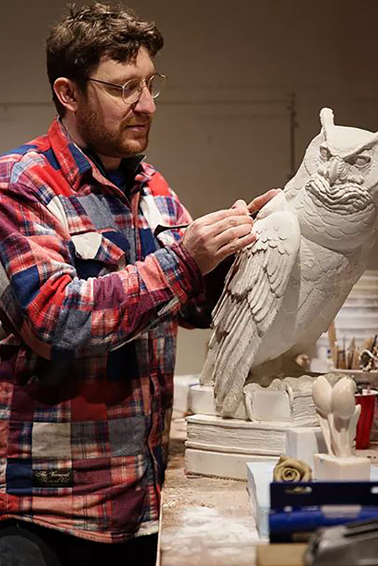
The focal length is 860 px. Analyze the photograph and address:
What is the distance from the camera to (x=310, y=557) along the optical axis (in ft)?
3.88

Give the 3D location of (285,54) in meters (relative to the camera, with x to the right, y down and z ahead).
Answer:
(0.40, -0.95, 3.58)

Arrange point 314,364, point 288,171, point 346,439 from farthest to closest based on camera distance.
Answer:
1. point 288,171
2. point 314,364
3. point 346,439

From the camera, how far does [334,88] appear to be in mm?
3609

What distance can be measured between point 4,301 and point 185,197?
1867mm

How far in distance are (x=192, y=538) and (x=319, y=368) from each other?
1.36 metres

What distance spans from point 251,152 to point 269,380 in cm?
173

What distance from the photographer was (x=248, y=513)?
68.8 inches

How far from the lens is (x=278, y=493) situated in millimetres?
1330

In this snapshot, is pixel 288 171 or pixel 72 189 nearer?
pixel 72 189

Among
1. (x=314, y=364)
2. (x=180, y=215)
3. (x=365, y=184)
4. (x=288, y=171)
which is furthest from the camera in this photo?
(x=288, y=171)

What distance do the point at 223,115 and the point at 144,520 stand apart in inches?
79.1

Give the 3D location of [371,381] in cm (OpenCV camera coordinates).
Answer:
(53, 28, 248)

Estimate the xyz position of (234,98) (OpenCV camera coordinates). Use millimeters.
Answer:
(194, -781, 3636)

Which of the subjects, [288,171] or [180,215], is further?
[288,171]

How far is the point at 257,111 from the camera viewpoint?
3621 millimetres

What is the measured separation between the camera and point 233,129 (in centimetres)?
366

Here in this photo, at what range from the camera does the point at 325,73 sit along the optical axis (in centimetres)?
362

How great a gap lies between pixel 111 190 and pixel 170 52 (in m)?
1.54

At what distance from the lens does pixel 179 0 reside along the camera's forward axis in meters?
3.46

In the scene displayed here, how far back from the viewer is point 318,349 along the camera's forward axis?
10.0 ft

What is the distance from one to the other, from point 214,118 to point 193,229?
181cm

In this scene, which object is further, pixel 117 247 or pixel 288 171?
pixel 288 171
